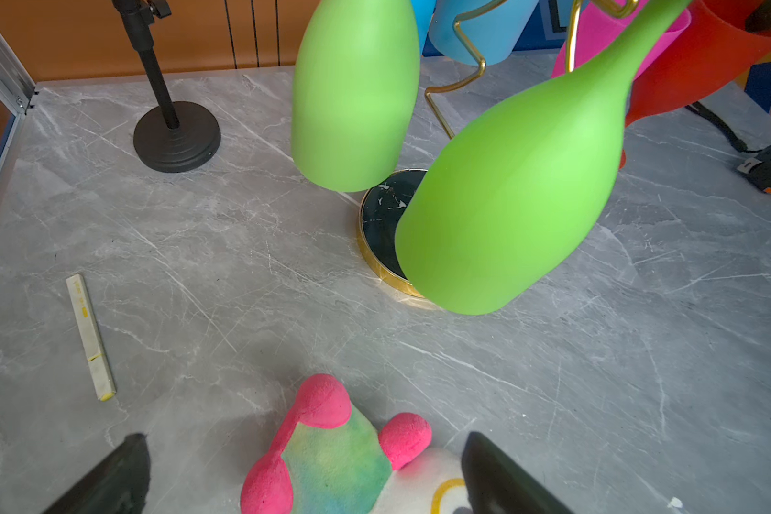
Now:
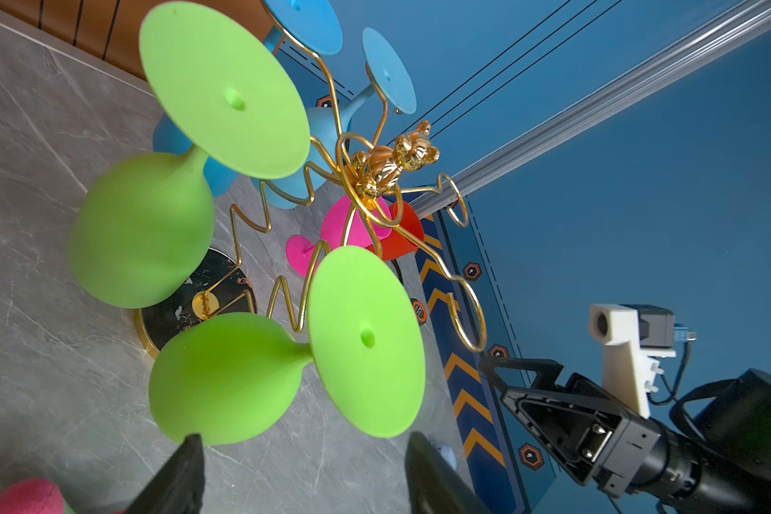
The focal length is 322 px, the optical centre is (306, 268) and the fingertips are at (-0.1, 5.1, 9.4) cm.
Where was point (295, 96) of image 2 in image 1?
out of view
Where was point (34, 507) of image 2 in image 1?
[327, 386]
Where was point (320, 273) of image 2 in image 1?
out of view
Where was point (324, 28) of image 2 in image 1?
out of view
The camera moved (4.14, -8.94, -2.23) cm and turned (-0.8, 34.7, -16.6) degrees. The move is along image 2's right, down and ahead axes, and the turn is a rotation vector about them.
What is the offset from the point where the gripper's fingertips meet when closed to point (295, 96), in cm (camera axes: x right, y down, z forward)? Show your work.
Same point in image 1: out of view, so can't triangulate
Depth by eye ≈ 15.7 cm
Right of the camera ≈ -0.6 cm
Down from the camera ≈ -7.8 cm
Offset = (right, down, depth) - fingertips = (-0.6, -7.8, 15.7) - (-0.1, 5.1, 9.4) = (-0.5, -12.9, 6.3) cm
Between the fingers? no
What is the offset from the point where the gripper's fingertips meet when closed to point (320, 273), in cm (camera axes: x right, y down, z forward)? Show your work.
Same point in image 1: out of view, so can't triangulate
Depth by eye ≈ 12.8 cm
Right of the camera = (x - centre x) × depth / focal length = (320 - 306) × 12.8 / 322 = 0.6 cm
Down from the camera = (y - centre y) × depth / focal length = (273 - 268) × 12.8 / 322 = 0.2 cm
Offset = (right, down, depth) - fingertips = (0.6, 0.2, 12.8) - (-0.1, 5.1, 9.4) = (0.7, -4.9, 3.4) cm
Between the fingers? no
